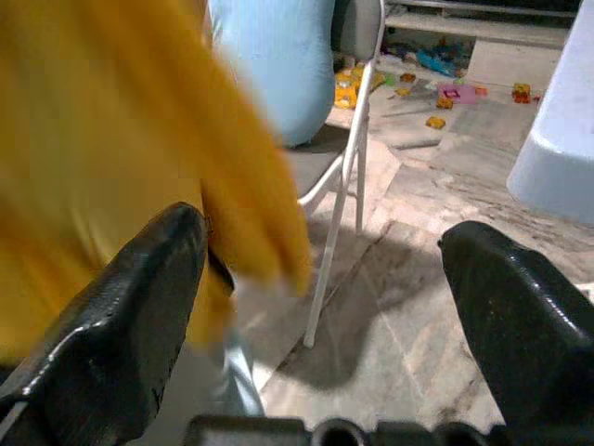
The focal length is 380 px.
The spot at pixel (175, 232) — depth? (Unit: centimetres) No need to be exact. 8
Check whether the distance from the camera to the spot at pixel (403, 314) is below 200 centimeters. yes
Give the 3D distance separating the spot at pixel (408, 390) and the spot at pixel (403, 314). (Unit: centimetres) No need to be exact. 20
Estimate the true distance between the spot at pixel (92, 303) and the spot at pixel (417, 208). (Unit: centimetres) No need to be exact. 134
